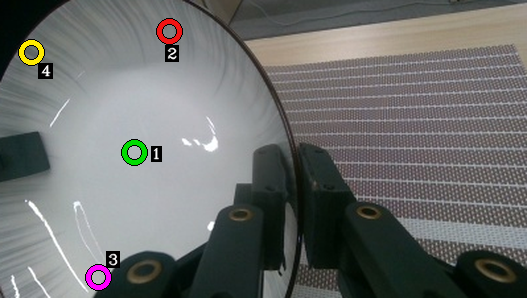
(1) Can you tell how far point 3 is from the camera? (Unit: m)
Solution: 0.168 m.
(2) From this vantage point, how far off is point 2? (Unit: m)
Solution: 0.125 m.
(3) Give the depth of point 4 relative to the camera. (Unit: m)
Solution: 0.137 m.
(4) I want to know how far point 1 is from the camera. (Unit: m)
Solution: 0.167 m.
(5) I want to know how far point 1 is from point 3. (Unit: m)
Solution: 0.077 m.
